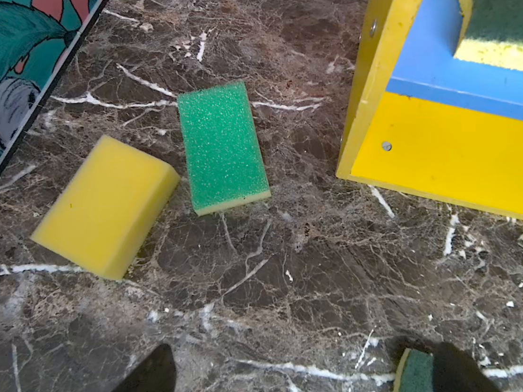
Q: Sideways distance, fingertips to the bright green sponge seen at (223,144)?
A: 2.7 in left
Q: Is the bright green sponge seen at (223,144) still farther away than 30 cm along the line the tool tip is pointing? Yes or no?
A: No
